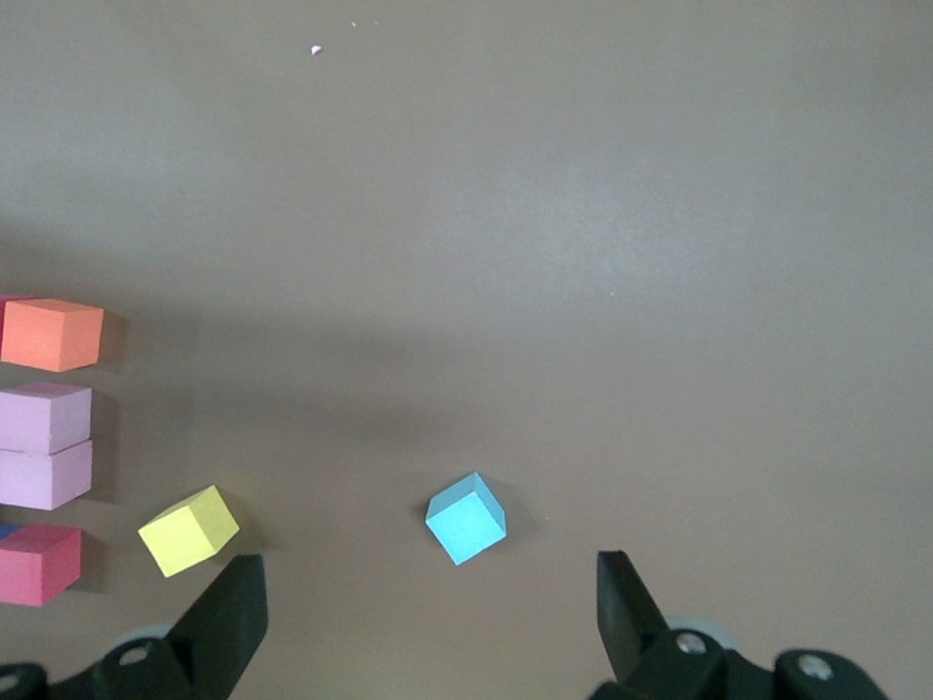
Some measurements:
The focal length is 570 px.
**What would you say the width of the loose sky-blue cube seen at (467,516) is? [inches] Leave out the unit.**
2.9

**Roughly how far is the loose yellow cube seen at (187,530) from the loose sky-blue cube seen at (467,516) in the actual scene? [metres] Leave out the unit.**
0.292

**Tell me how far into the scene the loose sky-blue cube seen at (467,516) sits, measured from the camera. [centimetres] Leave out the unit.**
57.3

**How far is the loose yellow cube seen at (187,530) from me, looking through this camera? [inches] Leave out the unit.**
22.9

